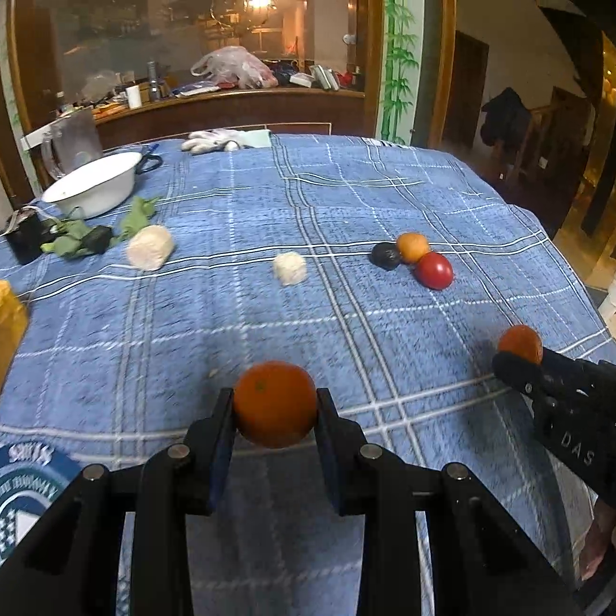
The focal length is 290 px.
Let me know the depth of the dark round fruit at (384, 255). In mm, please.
I'd estimate 211 mm.

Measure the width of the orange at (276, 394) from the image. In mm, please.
Roughly 29 mm.

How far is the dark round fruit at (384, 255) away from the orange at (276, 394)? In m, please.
About 0.161 m.

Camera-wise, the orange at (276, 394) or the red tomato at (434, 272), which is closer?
The orange sits closer.

